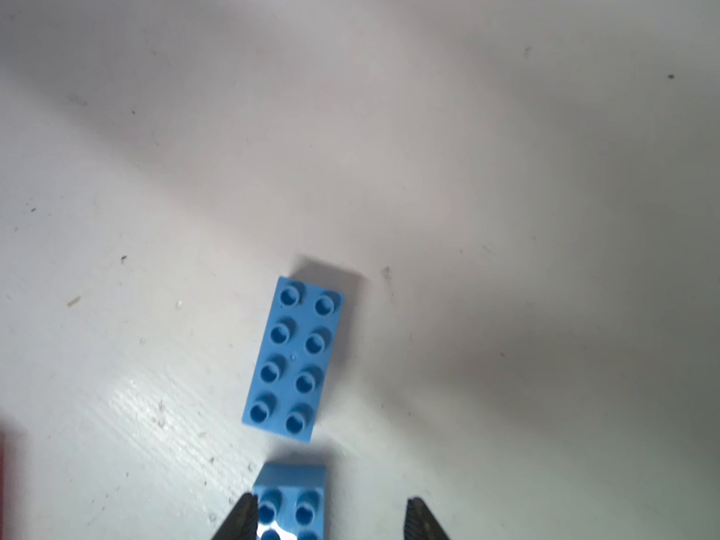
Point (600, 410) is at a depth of 17.6 centimeters.
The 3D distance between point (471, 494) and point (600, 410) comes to 7.9 centimeters.
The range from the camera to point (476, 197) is 17.5 centimeters.
